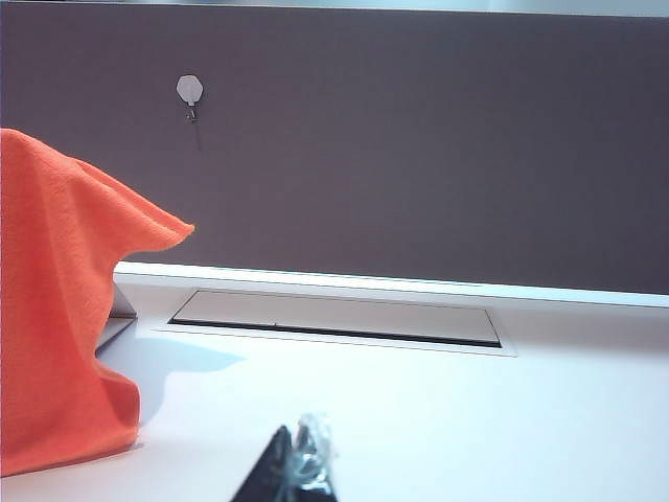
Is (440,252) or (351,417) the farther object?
(440,252)

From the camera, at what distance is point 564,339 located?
0.543 m

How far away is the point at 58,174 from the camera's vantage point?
331mm

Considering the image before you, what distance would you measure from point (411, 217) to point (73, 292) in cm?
39.3

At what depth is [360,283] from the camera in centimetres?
64.3

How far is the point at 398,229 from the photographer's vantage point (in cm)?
61.0

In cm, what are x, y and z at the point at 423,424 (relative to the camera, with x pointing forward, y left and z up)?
(39.7, -6.9, -14.5)

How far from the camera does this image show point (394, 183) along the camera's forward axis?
0.590 metres

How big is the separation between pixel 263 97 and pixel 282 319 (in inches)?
10.43

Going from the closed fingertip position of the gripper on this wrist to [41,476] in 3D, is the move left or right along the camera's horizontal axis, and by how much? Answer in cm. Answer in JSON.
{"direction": "left", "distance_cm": 19.8}

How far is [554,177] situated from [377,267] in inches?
9.49

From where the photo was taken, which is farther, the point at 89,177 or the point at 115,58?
the point at 115,58

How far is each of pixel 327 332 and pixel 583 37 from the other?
0.425m

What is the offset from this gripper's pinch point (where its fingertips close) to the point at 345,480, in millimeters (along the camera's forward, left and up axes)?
(241, -12, -126)

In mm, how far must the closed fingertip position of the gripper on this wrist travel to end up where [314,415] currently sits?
323

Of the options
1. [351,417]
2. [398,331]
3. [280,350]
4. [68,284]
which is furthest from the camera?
[398,331]

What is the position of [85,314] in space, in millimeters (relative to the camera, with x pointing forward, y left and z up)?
(333, 178, -45)

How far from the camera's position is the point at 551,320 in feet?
1.919

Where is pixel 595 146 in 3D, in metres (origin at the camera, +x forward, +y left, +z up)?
(0.553, -0.295, 0.119)

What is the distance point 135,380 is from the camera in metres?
0.440

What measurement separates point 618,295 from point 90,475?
0.614 m

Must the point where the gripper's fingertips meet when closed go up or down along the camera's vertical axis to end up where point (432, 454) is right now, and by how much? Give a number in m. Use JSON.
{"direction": "down", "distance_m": 0.119}

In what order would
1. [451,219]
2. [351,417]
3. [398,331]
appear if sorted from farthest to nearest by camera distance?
[451,219]
[398,331]
[351,417]

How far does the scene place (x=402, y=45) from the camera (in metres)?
0.535

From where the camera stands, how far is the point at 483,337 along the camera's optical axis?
538 mm

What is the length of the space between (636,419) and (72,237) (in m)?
0.474

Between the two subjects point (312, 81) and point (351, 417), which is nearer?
point (351, 417)
